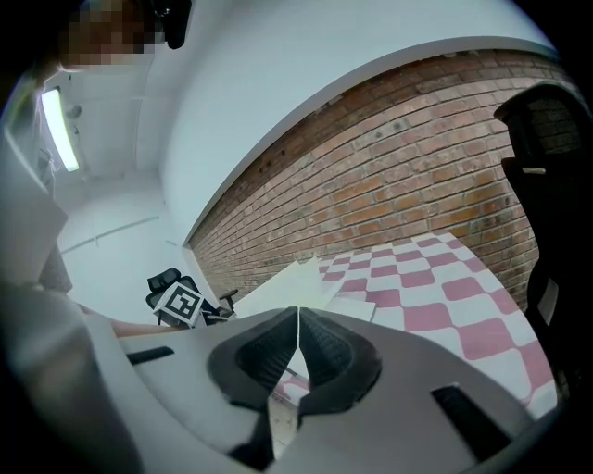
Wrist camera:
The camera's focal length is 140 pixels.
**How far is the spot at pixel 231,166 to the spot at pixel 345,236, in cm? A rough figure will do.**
Around 78cm, point to point.

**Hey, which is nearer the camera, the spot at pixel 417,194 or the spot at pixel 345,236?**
The spot at pixel 417,194 is closest.

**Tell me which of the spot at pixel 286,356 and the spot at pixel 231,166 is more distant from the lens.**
the spot at pixel 231,166

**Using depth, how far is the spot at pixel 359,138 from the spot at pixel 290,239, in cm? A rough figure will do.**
I'd say 64cm.

